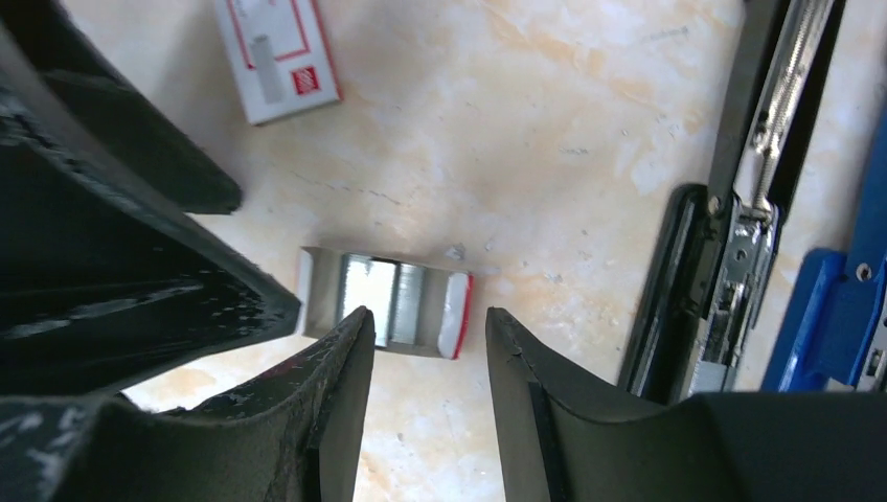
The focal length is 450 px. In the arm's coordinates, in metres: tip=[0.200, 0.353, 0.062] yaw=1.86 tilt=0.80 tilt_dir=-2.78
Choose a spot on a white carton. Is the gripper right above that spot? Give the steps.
White carton: at (272, 30)
Where the gripper would land: (440, 294)
Error right in the image ≈ -0.065 m
Error up in the image ≈ 0.106 m
Image right, in the arm's axes = (cos(yaw), sin(yaw)) = (cos(1.86), sin(1.86)) = (-0.285, 0.958)
Image up, in the arm's axes = (-sin(yaw), cos(yaw)) = (-0.958, -0.285)
Move = error right · image right + error up · image up = -0.065 · (-0.285, 0.958) + 0.106 · (-0.958, -0.285) = (-0.083, -0.092) m
Goal = tip + move = (0.200, 0.353) + (-0.083, -0.092) = (0.117, 0.261) m
Distance to move = √((-0.083)² + (-0.092)²) = 0.124 m
Lined up (within 0.02 m)? 0.124 ≥ 0.02, so no
